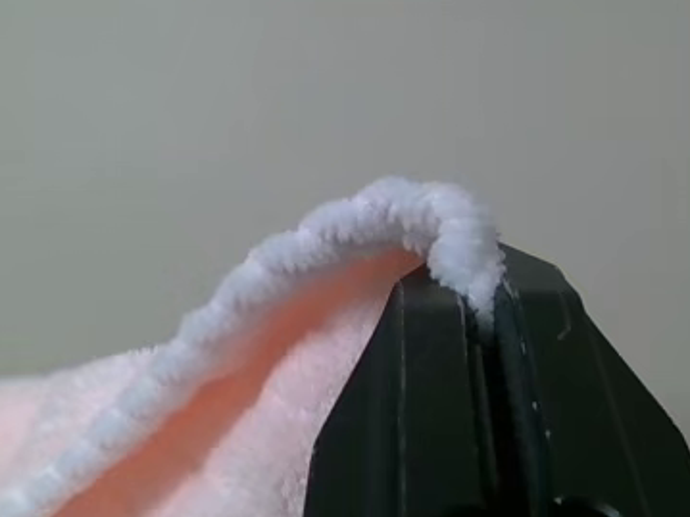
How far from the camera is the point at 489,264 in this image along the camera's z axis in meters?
0.081

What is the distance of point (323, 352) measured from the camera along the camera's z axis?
0.094 meters

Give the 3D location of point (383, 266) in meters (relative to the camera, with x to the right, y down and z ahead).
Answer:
(0.005, 0.001, 0.092)

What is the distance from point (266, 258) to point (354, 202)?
0.013 m

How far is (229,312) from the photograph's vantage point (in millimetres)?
96

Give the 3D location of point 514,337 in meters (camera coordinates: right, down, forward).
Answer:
(0.016, 0.007, 0.072)

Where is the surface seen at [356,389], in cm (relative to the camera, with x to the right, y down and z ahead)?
(0.1, 1.2, 7.0)

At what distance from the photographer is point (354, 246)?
3.60 inches

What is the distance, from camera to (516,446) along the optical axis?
2.60 inches

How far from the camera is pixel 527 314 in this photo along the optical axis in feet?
0.240

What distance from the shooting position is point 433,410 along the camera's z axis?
0.064m

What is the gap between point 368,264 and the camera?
9.2 cm

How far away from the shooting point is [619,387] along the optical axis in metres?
0.067
